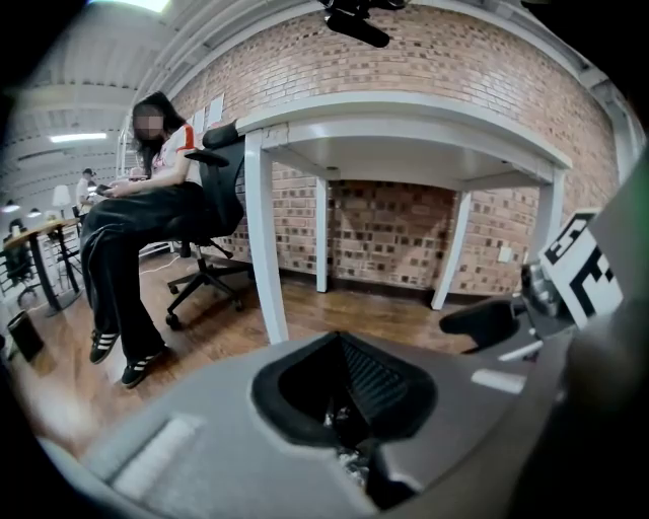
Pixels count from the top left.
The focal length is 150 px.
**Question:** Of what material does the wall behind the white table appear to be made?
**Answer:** Brick

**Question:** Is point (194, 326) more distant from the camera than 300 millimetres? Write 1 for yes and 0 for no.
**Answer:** 1

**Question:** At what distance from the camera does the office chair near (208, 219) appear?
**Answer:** 622 millimetres

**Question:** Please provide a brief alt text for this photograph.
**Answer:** A wide-angle view from a gripper shows a person seated beside a white table in a large indoor room.

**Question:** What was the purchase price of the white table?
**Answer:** The price of the table cannot be determined from the photograph.

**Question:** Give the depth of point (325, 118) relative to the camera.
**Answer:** 233 millimetres

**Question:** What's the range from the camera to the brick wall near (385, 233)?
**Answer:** 798 millimetres

